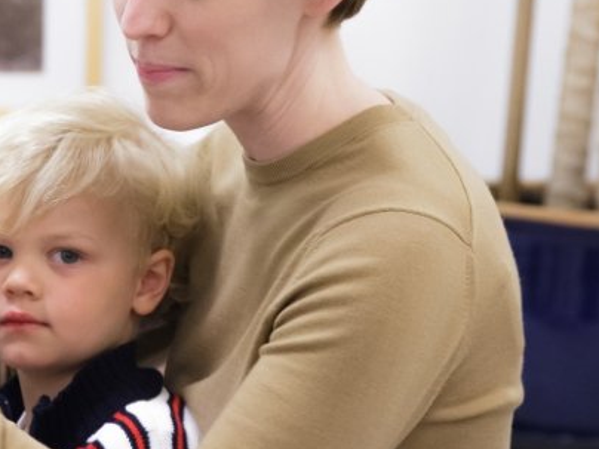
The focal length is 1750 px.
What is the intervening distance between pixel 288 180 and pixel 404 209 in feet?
0.58

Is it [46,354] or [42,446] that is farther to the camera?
[46,354]

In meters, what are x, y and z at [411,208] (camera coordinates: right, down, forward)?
(0.09, -0.01, 1.35)

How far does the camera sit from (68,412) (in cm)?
157

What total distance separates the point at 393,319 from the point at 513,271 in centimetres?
15

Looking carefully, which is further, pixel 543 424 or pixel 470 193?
pixel 543 424

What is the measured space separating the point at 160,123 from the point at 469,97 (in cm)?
253

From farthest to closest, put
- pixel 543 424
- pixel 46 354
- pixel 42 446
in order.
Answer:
pixel 543 424 → pixel 46 354 → pixel 42 446

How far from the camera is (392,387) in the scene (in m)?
1.31

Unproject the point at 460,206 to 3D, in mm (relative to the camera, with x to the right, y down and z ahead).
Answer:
(125, -14, 1380)

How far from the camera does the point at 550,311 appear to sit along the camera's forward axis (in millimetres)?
3494

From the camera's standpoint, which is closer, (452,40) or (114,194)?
(114,194)

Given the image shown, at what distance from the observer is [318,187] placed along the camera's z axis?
146cm

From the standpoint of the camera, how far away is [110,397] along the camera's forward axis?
157 cm

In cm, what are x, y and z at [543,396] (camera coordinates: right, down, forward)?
(49, 34, 354)

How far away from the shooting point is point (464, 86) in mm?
3929

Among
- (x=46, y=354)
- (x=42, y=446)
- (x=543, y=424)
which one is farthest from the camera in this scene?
(x=543, y=424)

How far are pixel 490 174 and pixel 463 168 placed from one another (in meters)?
2.56

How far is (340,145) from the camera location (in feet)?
4.80

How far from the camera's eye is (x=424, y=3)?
3.88m

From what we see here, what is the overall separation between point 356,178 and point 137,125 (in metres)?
0.31

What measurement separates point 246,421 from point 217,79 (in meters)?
0.30

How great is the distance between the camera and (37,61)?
3818 mm
